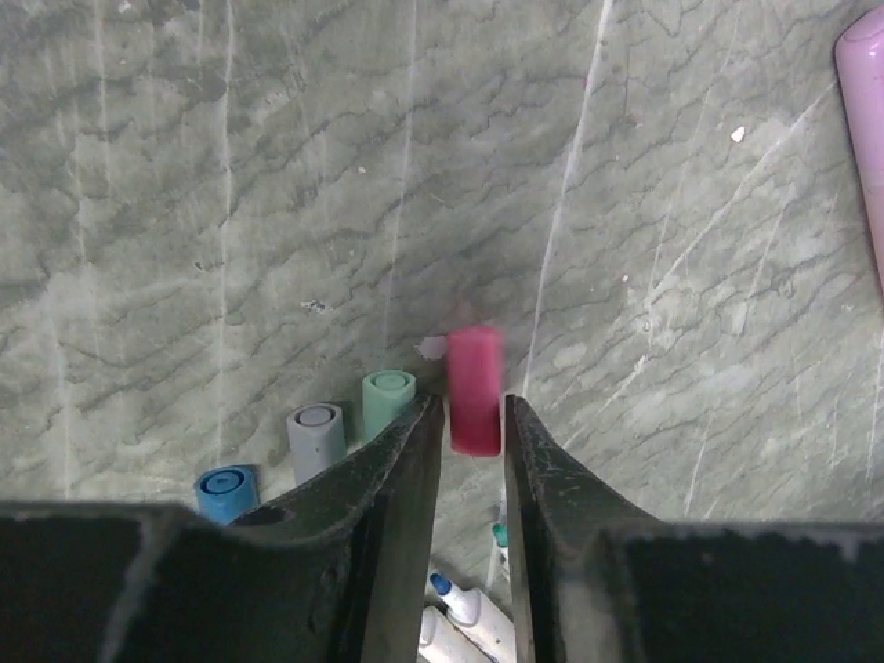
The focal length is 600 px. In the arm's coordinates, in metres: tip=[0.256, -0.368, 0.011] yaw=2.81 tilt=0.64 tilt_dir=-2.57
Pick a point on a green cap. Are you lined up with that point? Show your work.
Green cap: pixel (388, 386)
Spot straight below the gripper: (471, 405)
Offset right in the picture ≈ -0.020 m
Offset up in the picture ≈ 0.010 m
Picture right, in the arm's axes = (cos(yaw), sin(yaw)) = (cos(2.81), sin(2.81)) = (-0.946, 0.326)
Picture up, in the arm's axes = (-sin(yaw), cos(yaw)) = (-0.326, -0.946)
Move = offset right × picture right + offset up × picture up = -0.020 × (-0.946, 0.326) + 0.010 × (-0.326, -0.946) = (0.016, -0.016) m
Target = tip + move = (0.256, -0.368) + (0.016, -0.016) = (0.272, -0.384) m
Length of the move = √(0.016² + (-0.016)²) = 0.023 m
Lined up (within 0.02 m)? 0.023 ≥ 0.02, so no
